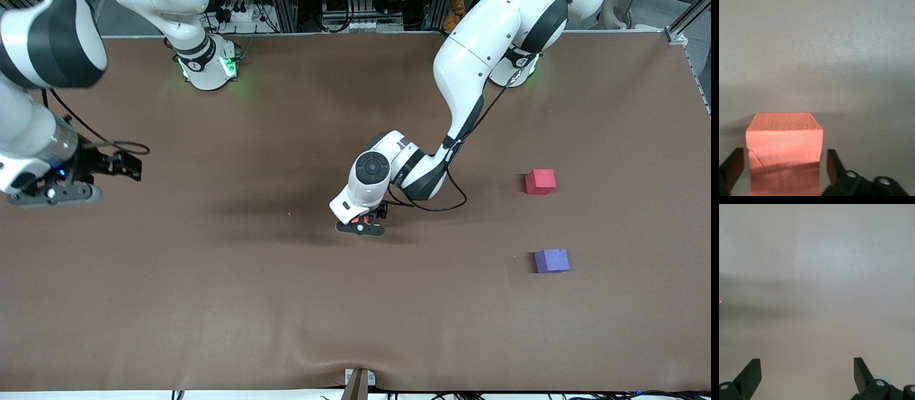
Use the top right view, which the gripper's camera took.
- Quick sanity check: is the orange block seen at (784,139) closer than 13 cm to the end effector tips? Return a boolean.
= True
